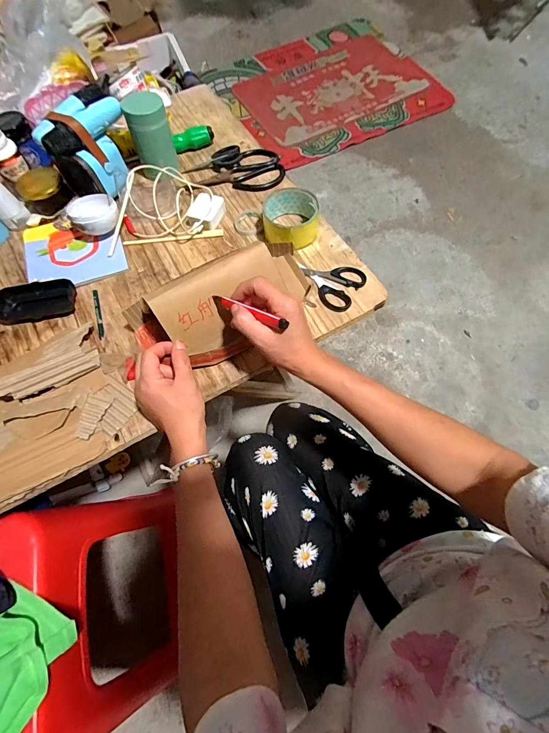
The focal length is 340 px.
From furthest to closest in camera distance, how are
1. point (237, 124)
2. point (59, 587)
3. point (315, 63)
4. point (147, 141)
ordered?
1. point (315, 63)
2. point (237, 124)
3. point (147, 141)
4. point (59, 587)

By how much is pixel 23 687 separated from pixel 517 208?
189.5 cm

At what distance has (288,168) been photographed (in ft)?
4.937

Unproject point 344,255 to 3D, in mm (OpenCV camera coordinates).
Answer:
(110, -174, 540)

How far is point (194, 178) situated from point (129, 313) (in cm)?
32.6

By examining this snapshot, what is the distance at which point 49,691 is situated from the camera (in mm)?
393

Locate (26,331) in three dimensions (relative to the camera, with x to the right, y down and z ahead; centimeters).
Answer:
(-36.8, -5.1, 51.2)

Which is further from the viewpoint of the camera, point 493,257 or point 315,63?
point 315,63

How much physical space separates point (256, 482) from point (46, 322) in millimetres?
392

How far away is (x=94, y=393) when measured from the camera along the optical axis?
453 millimetres

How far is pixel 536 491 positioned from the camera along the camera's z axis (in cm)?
26.0

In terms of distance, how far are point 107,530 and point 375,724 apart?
0.479 m

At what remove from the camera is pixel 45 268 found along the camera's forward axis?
55.1 centimetres

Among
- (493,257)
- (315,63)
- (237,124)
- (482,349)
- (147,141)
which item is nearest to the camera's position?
(147,141)

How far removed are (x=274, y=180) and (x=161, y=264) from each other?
257 mm

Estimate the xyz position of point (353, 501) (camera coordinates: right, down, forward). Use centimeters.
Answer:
(11.8, 20.1, 51.3)

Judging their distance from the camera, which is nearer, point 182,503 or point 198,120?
point 182,503

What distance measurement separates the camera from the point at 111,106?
54.0 cm

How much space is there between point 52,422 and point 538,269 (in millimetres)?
1528

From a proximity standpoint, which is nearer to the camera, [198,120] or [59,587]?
[59,587]

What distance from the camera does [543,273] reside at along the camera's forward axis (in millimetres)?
1230

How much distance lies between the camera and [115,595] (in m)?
0.850

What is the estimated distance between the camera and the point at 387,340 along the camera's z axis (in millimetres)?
1097
